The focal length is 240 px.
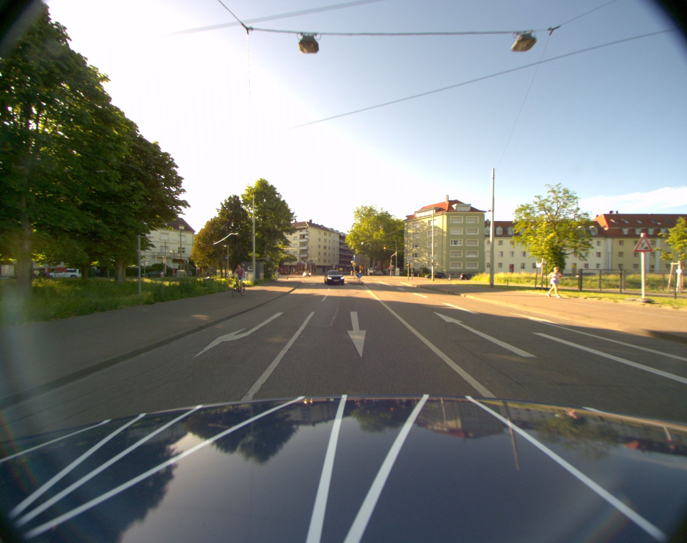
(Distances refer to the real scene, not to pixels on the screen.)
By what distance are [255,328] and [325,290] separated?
1281 centimetres

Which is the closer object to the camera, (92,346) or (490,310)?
(92,346)

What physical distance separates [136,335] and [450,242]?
64644 mm

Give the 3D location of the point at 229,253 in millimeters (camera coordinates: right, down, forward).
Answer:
(-15320, -2701, 32079)

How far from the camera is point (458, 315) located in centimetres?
1011

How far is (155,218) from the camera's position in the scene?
22299mm

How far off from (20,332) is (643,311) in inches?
828

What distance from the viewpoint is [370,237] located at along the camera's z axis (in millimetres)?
72105

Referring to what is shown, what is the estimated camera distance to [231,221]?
32.0 metres

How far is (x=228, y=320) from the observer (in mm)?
8409

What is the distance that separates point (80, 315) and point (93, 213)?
15038 millimetres

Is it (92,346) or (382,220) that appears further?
(382,220)

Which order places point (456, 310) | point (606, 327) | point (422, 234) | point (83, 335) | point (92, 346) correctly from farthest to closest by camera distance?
point (422, 234) > point (456, 310) > point (606, 327) > point (83, 335) > point (92, 346)

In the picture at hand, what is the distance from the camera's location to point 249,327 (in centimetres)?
769

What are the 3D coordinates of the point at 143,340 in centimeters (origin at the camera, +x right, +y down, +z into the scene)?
(-489, 160, 586)

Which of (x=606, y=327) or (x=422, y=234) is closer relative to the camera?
(x=606, y=327)

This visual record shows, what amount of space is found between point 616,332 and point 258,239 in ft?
116

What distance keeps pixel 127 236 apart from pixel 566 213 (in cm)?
5565

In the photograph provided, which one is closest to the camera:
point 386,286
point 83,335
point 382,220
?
point 83,335

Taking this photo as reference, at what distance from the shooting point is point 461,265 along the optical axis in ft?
203

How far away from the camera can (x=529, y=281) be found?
31.5 meters

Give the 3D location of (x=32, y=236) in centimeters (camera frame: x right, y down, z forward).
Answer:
(-1449, -175, 1119)

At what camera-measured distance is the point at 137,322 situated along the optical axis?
7.54 metres
